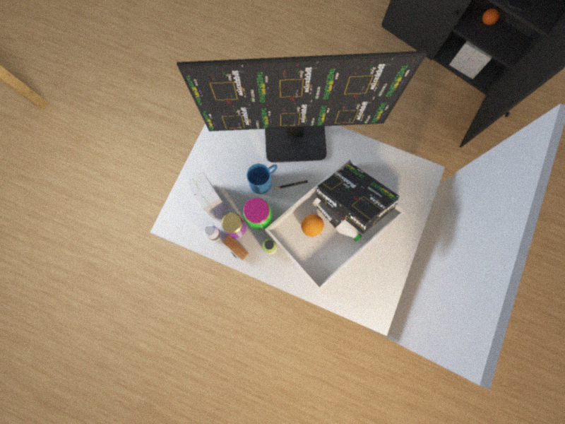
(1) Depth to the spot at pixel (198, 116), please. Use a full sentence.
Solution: The distance between the lens and the spot at pixel (198, 116) is 213.8 centimetres.
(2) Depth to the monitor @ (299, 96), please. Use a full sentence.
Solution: The range from the camera to the monitor @ (299, 96) is 97.6 centimetres.
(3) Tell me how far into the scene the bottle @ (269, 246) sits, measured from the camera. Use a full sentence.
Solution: The picture puts the bottle @ (269, 246) at a depth of 110.3 centimetres.
